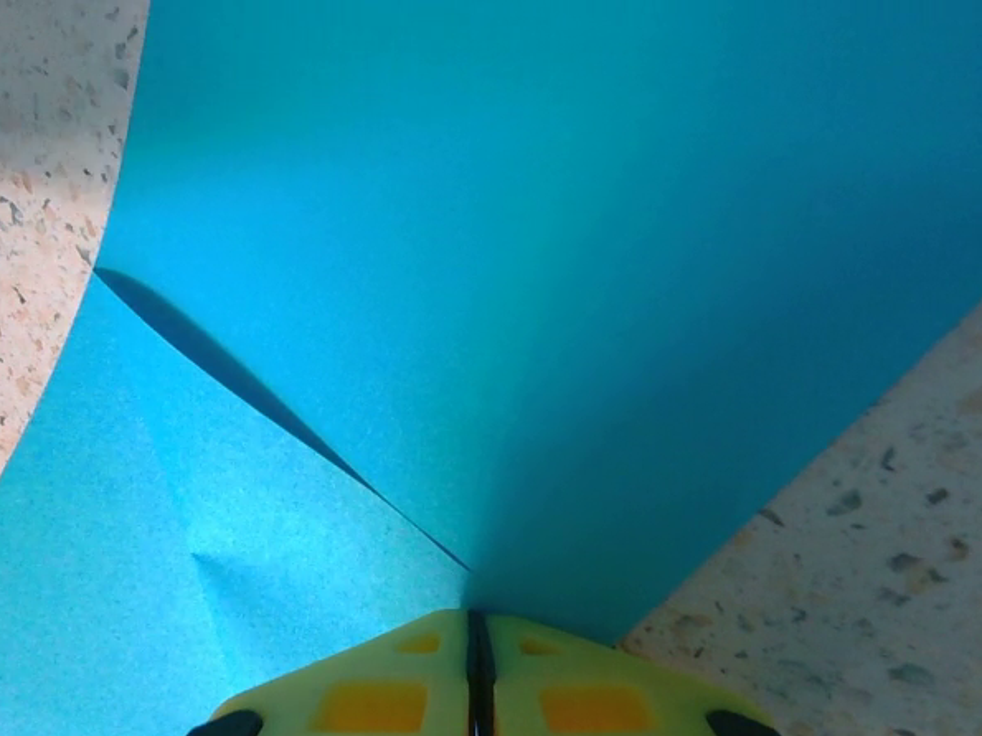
Vertically, in the gripper's view, how far is the paper at (566, 268) from the jaws' center line?
A. 2.1 inches down B. 2.1 inches up
Answer: B
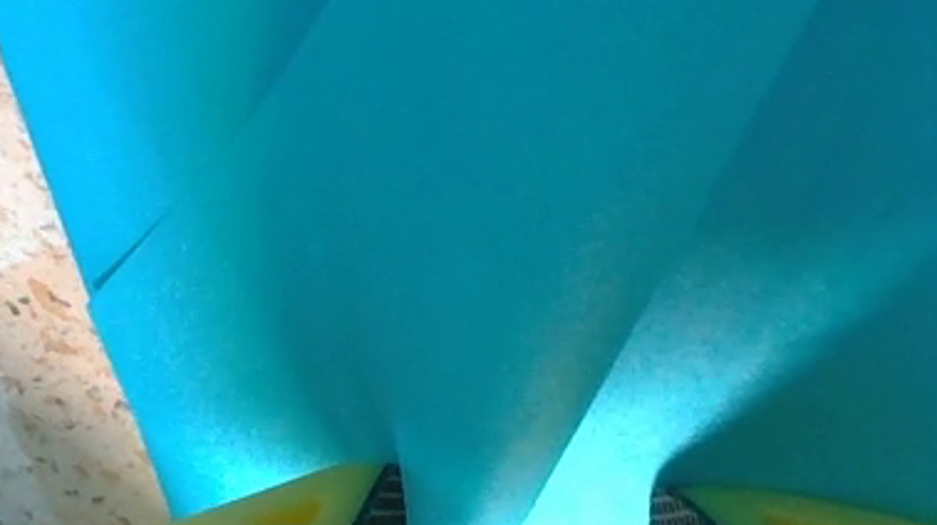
Vertically, in the gripper's view, how far is the paper at (717, 139) from the jaws' center line?
A. 1.7 inches down B. 1.7 inches up
Answer: B
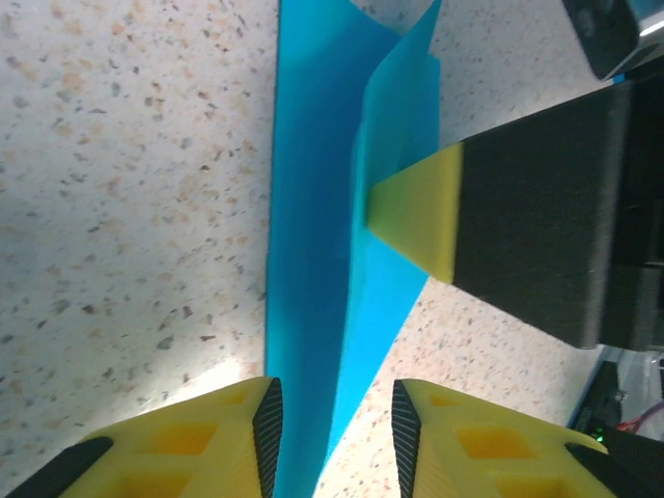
Vertically, in the gripper's view, how far is the blue paper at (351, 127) from the jaws' center line?
A. 1.7 inches up B. 1.7 inches down
Answer: A
